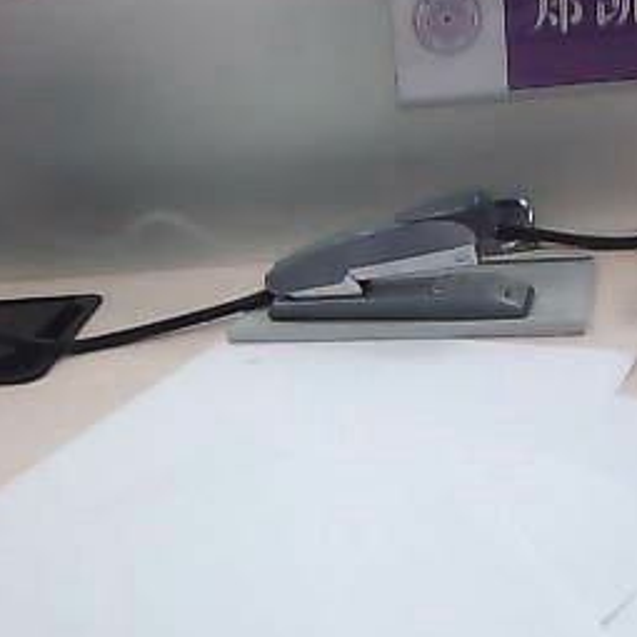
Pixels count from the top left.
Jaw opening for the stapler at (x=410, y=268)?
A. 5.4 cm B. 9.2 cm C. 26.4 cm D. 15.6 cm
A
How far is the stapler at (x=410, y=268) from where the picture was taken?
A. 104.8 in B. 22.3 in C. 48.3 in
B
